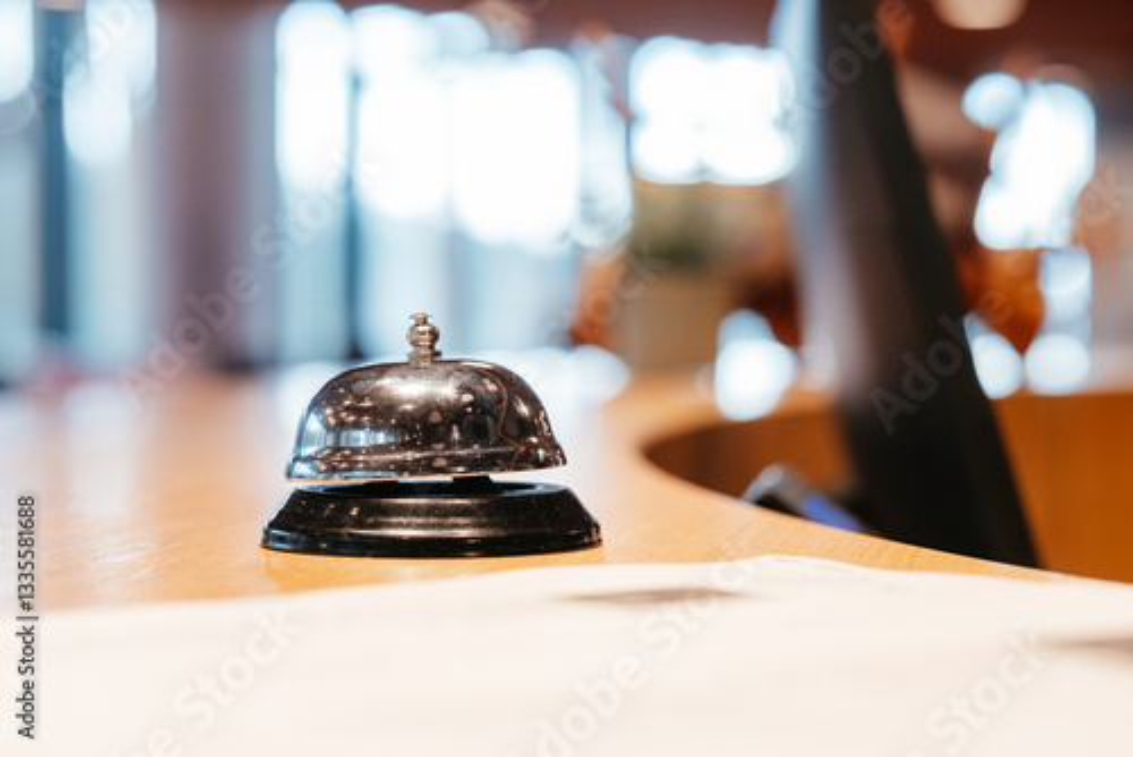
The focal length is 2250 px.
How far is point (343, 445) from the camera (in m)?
0.57
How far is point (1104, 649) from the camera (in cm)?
45.5
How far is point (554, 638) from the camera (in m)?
0.48
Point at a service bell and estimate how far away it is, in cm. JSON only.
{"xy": [424, 463], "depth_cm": 56.4}
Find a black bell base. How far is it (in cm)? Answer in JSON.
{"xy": [433, 517], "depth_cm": 56.2}
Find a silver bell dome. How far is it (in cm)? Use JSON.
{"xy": [422, 420], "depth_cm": 57.0}
